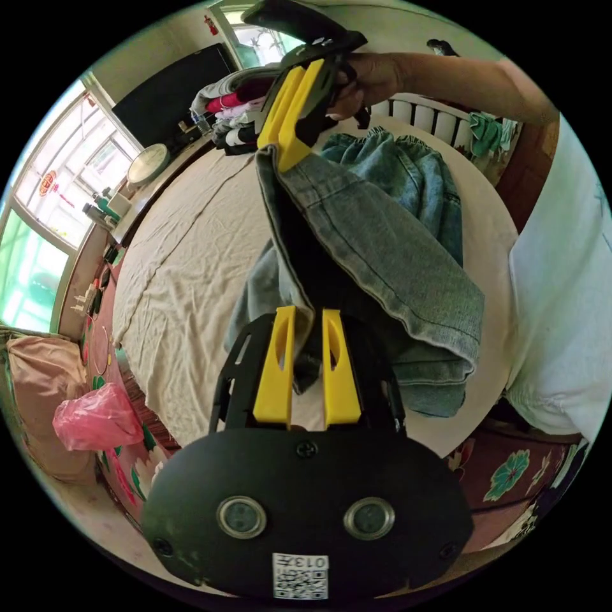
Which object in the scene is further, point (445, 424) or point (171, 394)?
point (171, 394)

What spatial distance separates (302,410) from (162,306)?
17.36 inches

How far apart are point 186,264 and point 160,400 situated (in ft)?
1.176

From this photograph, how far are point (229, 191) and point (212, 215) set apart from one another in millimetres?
110

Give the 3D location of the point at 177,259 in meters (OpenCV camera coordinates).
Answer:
(-0.386, -0.153, 0.431)

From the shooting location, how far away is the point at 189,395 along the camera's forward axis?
0.999ft

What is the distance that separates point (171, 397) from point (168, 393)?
13 mm

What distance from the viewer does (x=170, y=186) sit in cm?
66.1

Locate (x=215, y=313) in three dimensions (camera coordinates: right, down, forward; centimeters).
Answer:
(-19.6, 0.6, 34.6)

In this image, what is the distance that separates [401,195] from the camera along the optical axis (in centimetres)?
28.1

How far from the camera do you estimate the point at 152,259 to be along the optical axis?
47.3cm

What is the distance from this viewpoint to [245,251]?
37.7cm

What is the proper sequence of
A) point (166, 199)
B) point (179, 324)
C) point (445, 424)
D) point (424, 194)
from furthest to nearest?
point (166, 199) → point (179, 324) → point (424, 194) → point (445, 424)

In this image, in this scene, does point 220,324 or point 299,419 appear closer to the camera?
point 299,419

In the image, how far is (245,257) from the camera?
37.2 cm

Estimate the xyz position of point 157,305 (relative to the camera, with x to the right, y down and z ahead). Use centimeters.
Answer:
(-42.5, -1.5, 39.7)

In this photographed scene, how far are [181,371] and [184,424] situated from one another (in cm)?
12.2

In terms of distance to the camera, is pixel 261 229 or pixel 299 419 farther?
pixel 261 229

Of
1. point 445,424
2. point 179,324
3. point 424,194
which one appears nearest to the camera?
point 445,424

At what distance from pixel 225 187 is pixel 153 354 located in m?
0.565

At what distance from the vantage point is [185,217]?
0.494 m

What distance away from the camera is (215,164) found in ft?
1.936

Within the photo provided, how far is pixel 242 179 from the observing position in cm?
48.6
